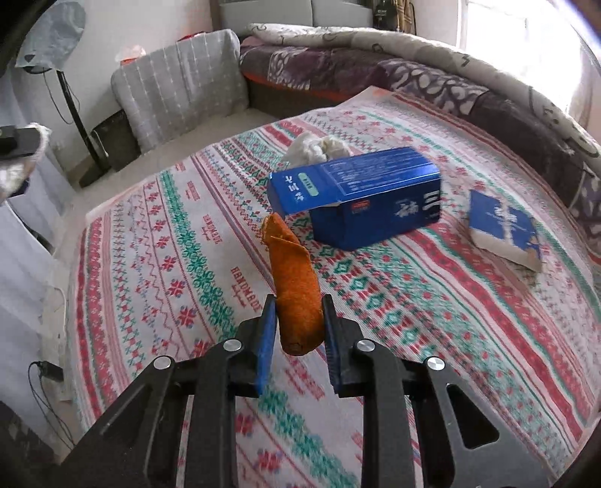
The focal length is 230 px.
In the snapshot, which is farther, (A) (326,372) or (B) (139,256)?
(B) (139,256)

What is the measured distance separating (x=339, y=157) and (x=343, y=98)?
0.472 metres

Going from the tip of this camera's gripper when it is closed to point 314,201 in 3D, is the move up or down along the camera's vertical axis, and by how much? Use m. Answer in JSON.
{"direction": "up", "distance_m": 0.067}

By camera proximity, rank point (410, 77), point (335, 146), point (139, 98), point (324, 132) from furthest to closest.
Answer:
point (139, 98)
point (410, 77)
point (324, 132)
point (335, 146)

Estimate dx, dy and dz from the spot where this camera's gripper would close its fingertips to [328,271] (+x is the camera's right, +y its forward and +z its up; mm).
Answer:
(19, 37, 18)

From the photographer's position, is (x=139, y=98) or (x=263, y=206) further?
(x=139, y=98)

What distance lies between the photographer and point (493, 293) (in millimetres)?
138

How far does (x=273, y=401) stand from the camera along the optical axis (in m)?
0.113

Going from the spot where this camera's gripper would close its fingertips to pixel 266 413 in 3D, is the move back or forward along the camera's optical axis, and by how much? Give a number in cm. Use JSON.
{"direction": "back", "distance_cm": 2.1}

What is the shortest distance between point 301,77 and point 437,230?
0.741 meters

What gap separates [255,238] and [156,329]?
0.111m

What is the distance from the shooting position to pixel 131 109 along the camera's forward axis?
2.471 ft

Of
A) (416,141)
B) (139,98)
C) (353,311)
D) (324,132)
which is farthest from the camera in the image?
(139,98)

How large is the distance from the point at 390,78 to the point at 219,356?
601 mm

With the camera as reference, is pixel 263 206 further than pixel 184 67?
No

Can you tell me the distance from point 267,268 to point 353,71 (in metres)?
0.599

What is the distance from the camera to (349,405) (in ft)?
0.358

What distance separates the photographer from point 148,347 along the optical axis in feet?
0.439

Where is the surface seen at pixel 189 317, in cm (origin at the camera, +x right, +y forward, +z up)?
(-8.1, 14.9, -5.2)

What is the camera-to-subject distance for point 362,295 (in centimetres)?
15.3

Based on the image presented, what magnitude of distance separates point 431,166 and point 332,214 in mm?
109

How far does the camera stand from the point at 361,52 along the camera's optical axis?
49.8 centimetres

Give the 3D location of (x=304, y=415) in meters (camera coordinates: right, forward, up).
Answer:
(0.002, 0.107, -0.098)

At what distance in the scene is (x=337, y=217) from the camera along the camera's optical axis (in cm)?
16.3

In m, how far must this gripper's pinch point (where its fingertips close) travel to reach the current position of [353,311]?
0.039

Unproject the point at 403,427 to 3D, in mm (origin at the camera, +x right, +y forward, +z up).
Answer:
(25, 40, -45)

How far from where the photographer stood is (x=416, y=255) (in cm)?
16.8
